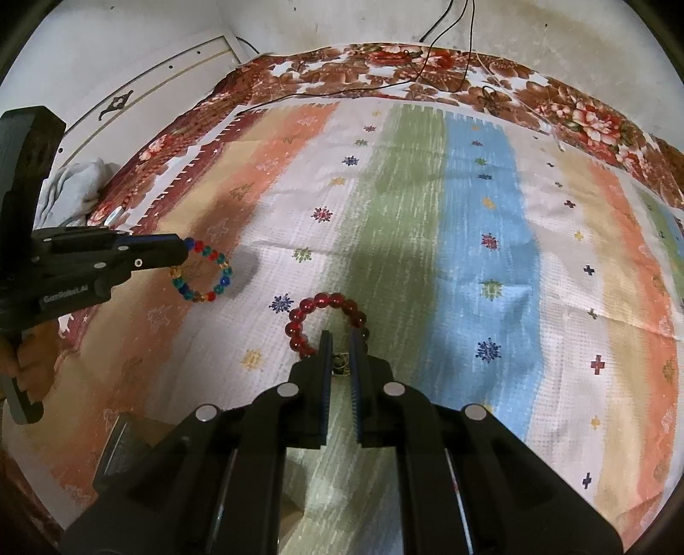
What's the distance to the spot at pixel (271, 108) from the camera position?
Somewhere near 53.1 cm.
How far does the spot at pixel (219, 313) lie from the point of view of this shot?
Roughly 24.0 cm from the viewpoint.
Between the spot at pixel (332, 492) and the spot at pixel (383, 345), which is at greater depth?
Looks like the spot at pixel (383, 345).
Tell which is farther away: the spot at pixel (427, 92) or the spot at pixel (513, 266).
Probably the spot at pixel (427, 92).
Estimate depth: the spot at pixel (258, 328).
The depth is 22.9 cm.
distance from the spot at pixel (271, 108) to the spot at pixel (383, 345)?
I'd say 60.5 cm.
